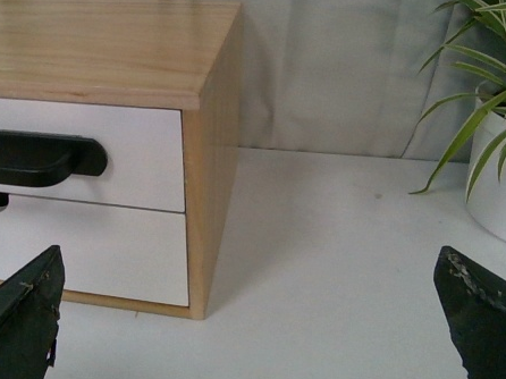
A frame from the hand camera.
how much to nudge the hand left or right for the handle at (13, 158)
No need to be exact. Tell me briefly.
Estimate: 14 centimetres to the left.

State the distance between the gripper fingertips and the drawer at (124, 252). No need to be exact. Tell me briefly.
Something like 27 centimetres.

How far is the handle at (13, 158) beyond where the jaws currently end, along the gripper axis? No need to be exact. Tell me briefly.
18 centimetres more.

